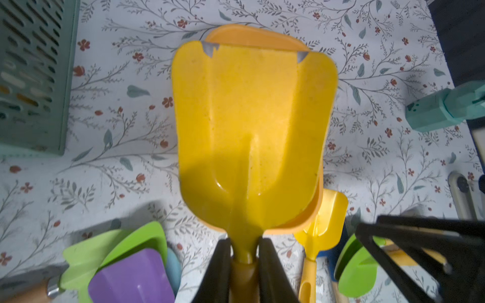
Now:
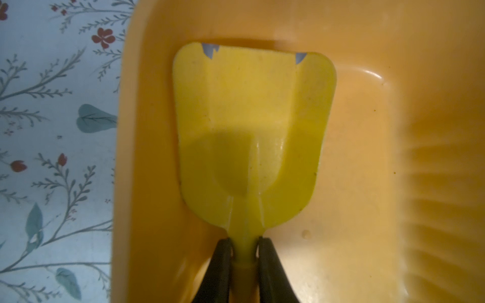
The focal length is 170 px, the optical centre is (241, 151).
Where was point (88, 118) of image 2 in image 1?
[132, 91]
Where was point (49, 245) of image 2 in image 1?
[116, 147]
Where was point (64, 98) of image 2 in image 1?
[120, 82]
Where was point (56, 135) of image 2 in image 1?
[117, 98]
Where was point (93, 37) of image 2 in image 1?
[133, 56]
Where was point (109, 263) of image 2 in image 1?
[146, 154]
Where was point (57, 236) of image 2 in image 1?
[119, 143]
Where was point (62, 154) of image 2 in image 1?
[120, 107]
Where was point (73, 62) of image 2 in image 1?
[124, 67]
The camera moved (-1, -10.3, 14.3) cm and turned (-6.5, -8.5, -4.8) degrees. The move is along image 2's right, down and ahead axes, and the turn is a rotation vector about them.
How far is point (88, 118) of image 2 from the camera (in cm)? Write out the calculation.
Same point in image 1: (132, 91)
Lens distortion: small
Without the rotation = (132, 91) rotated by (6.5, 8.5, 4.8) degrees = (166, 66)
Parallax in x = 166 - 88 = 78 px
Pixels from centre = 166 - 241 = -75 px
Depth = (focal length * move right - pixels from centre * move ahead) / parallax = (170 * (-1) - (-75) * 14.3) / 78 = (-170 - (-1072.5)) / 78 = 902.5 / 78 = 11.6 cm
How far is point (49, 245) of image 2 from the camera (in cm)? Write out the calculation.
Same point in image 1: (116, 147)
Lens distortion: small, but non-square pixels can throw off triangulation
Depth by eye ≈ 10.9 cm
